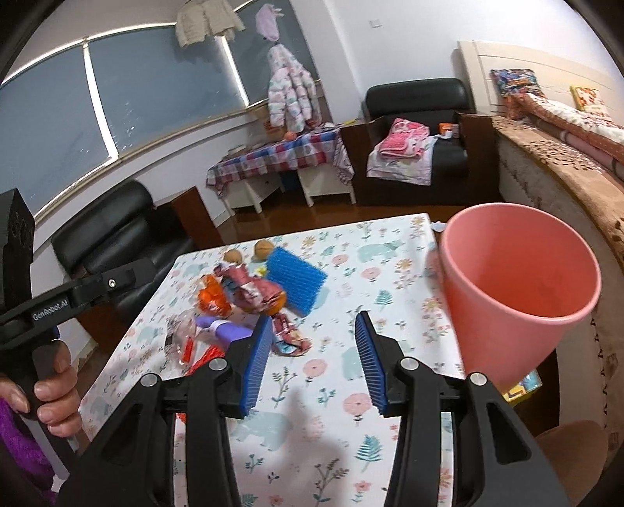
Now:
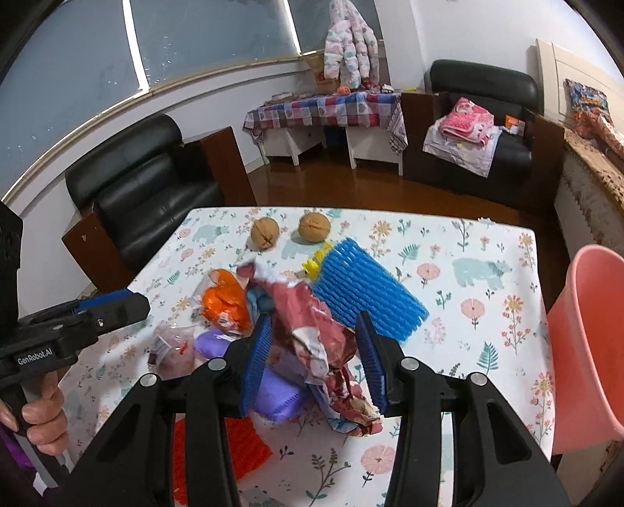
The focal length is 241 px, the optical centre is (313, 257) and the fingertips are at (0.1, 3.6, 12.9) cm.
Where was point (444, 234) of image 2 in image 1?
[351, 234]
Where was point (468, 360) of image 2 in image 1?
[368, 303]
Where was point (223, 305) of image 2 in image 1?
[211, 297]
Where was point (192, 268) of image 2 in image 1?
[186, 293]
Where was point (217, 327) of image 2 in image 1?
[209, 313]
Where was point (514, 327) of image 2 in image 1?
[404, 277]
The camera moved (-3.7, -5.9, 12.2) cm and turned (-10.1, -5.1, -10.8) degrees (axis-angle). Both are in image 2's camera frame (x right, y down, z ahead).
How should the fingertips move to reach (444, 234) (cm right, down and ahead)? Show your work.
In image 1: (351, 234)
Lens distortion: too large to triangulate
Depth by eye ≈ 23.2 cm
Right of the camera ≈ 14.1 cm
Down from the camera ≈ -2.4 cm
Offset = (right, down, depth) − fingertips = (14.1, -2.4, 23.2) − (0.1, 3.6, 12.9) = (14.0, -6.0, 10.3) cm
Between the fingers? no
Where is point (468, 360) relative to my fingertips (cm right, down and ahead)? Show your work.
In image 1: (368, 303)
Lens distortion: too large to triangulate
Depth by eye ≈ 14.0 cm
Right of the camera ≈ 11.6 cm
Down from the camera ≈ 7.7 cm
Offset = (right, down, depth) − fingertips = (11.6, 7.7, 14.0) − (0.1, 3.6, 12.9) = (11.5, 4.1, 1.1) cm
Between the fingers? no
